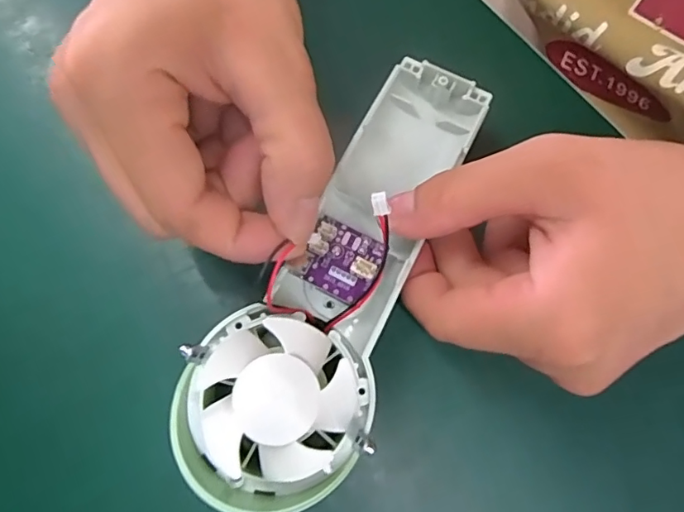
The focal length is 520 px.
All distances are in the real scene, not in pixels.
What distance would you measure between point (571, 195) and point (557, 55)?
130 mm

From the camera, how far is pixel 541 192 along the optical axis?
0.161 metres

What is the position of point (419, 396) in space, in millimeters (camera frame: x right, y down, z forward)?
(46, 82, 309)

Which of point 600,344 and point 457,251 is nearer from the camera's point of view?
point 600,344

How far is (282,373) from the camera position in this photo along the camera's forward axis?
0.160 meters

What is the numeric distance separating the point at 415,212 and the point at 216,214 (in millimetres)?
67

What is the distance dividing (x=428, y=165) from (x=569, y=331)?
0.296ft

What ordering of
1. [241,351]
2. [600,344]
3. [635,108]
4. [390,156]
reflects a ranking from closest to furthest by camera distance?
[600,344]
[241,351]
[390,156]
[635,108]

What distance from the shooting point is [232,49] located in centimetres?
15.2

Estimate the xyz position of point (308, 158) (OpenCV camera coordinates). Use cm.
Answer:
(-1.0, -3.0, 16.0)

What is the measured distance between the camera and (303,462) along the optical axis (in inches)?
6.36

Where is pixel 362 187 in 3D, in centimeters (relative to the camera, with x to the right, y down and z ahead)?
(0.8, -2.8, 20.9)

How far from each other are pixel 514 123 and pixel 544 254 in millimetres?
109

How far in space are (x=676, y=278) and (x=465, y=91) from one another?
10.7cm

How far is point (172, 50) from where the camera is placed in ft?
0.460

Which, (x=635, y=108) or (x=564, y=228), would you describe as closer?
(x=564, y=228)

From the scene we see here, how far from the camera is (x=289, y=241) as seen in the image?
169 mm

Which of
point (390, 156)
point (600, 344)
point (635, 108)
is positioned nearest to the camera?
point (600, 344)

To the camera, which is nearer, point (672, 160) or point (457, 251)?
point (672, 160)

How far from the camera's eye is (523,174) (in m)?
0.163

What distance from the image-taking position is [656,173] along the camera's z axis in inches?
6.18

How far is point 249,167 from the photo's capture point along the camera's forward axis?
6.96 inches
